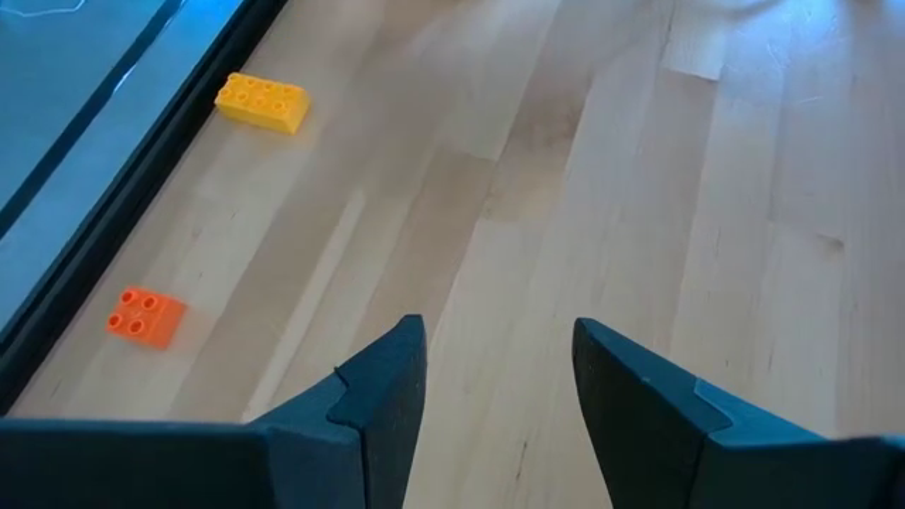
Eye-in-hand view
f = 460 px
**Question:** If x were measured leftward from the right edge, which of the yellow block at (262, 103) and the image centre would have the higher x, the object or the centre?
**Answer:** The object.

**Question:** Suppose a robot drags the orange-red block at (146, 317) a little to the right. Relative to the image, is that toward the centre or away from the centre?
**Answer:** Toward the centre.

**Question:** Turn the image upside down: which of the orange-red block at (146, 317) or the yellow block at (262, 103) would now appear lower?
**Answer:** The yellow block.

